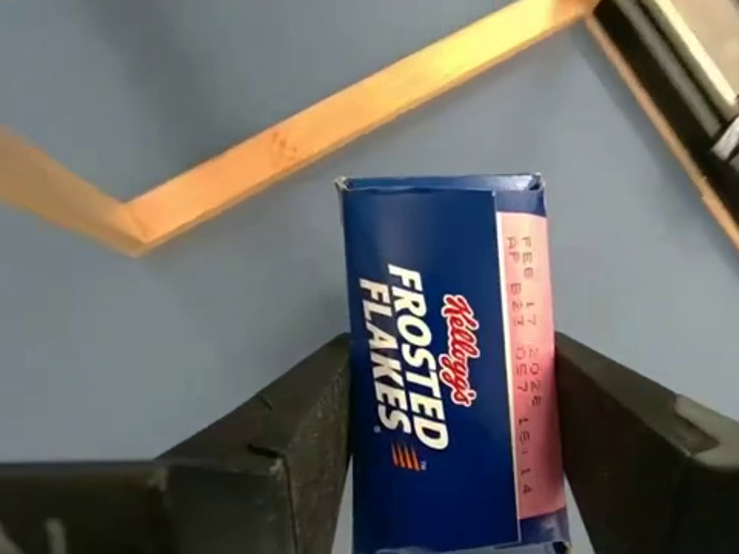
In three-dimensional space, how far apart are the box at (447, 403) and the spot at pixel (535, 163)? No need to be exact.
Approximately 18 cm

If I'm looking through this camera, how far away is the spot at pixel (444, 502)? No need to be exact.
Approximately 9 cm

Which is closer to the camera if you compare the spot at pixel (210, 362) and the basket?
Can't see any basket

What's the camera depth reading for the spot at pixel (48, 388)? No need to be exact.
Approximately 22 cm

